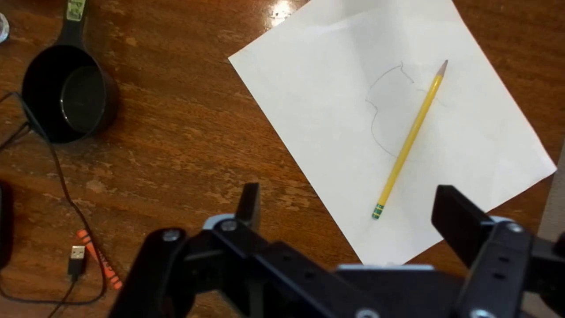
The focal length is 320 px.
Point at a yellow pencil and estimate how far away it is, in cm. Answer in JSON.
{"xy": [410, 136], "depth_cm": 33.3}
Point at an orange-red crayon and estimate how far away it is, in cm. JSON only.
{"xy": [110, 274], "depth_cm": 34.9}
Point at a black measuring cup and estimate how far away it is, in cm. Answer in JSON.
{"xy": [86, 99], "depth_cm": 34.2}
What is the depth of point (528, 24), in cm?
32.4
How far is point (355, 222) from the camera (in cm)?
34.0
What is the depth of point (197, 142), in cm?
34.2
